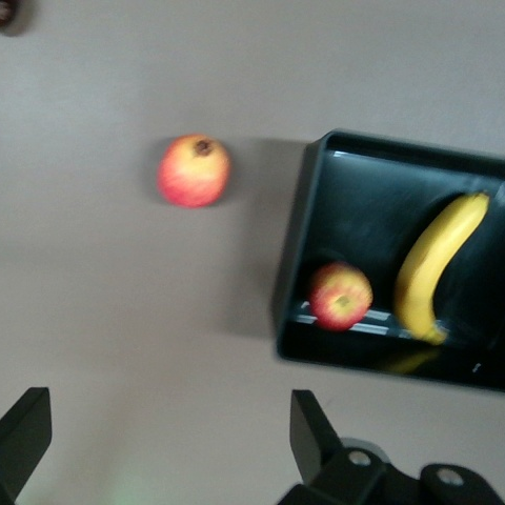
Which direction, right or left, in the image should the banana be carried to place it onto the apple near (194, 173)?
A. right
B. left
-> B
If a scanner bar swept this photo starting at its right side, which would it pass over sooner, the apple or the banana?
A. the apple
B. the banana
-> B
